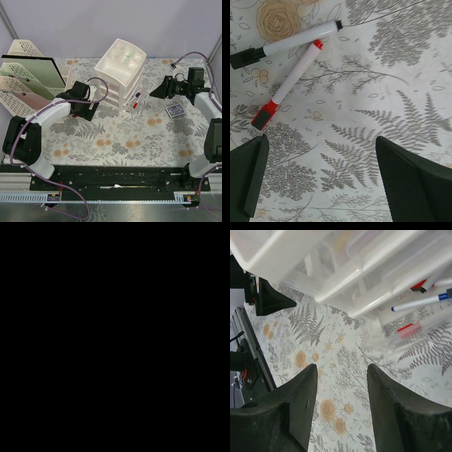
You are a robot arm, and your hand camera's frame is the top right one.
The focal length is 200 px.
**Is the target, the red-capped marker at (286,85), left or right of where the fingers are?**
Left.

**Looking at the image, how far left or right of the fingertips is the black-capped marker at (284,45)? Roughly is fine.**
3 cm left, more or less.

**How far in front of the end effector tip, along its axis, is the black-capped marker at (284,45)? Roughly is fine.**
8 cm ahead.

